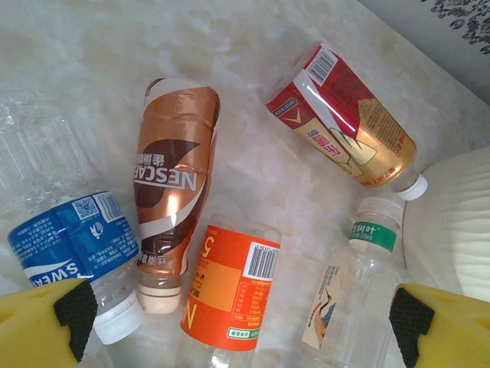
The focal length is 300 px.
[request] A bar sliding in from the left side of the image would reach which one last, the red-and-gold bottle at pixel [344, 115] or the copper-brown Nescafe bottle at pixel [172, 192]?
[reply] The red-and-gold bottle.
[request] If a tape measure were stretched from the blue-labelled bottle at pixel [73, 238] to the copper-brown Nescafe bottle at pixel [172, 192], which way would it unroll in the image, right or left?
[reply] Right.
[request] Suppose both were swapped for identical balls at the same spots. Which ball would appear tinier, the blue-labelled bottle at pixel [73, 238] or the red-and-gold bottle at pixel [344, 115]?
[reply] The red-and-gold bottle.
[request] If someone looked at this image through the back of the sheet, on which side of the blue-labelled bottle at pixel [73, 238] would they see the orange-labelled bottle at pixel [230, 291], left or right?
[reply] Left.
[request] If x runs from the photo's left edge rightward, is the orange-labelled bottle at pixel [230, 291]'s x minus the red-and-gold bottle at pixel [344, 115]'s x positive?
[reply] No.
